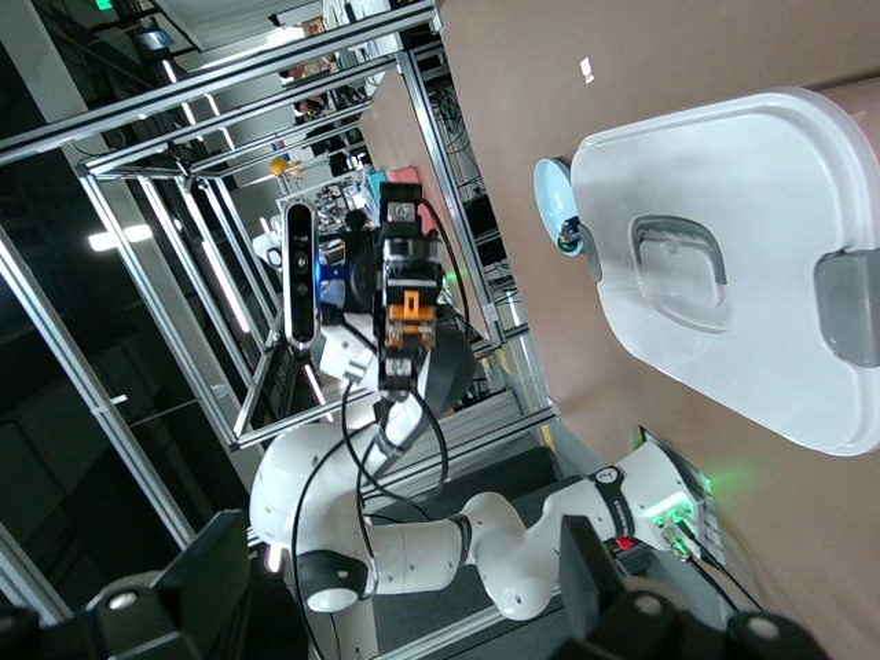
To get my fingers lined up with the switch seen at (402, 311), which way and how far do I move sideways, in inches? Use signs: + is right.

-0.7

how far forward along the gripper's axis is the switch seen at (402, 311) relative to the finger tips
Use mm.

227

